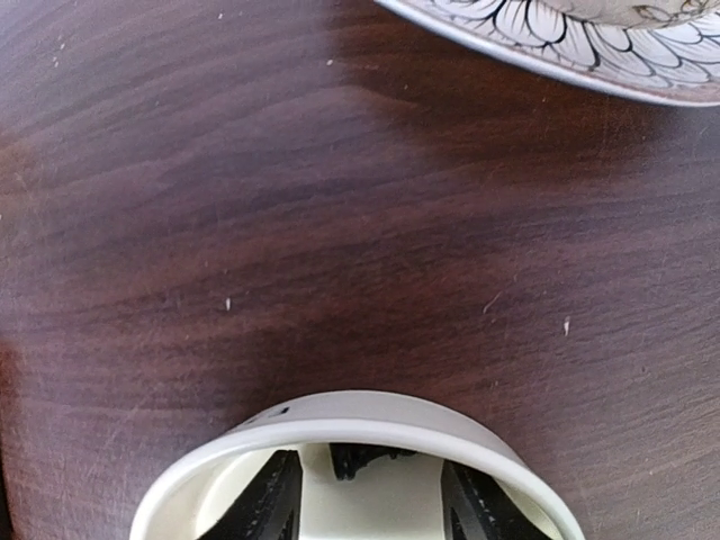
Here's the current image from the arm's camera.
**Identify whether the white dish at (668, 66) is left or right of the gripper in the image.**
right

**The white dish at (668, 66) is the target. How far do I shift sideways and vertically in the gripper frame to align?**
right: 4.3in, up: 4.6in

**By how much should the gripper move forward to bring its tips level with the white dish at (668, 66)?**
2.1in

